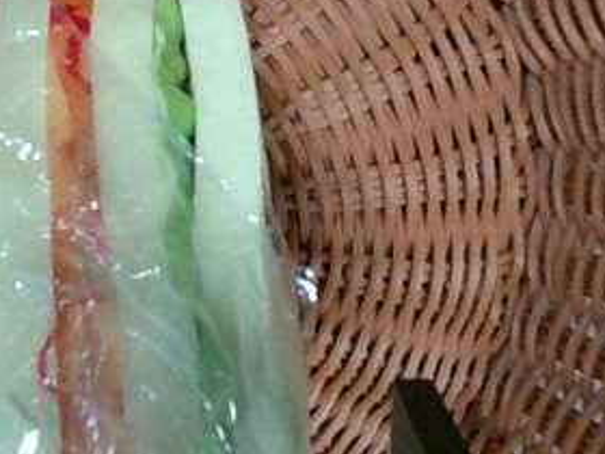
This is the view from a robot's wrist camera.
Is there a sandwich in this image? Return a boolean.
Answer:
true
